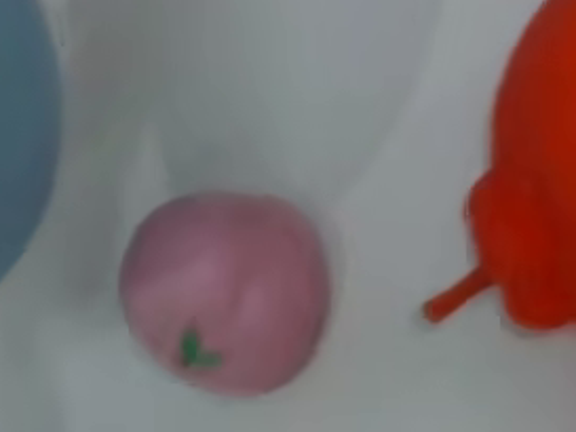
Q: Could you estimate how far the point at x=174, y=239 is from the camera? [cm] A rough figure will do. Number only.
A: 38
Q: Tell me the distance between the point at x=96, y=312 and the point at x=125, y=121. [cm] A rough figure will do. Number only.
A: 7
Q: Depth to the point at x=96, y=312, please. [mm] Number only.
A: 487
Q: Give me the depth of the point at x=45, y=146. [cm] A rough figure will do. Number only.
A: 33
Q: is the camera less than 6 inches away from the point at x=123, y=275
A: no
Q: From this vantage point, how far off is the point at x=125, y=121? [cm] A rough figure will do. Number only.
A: 49
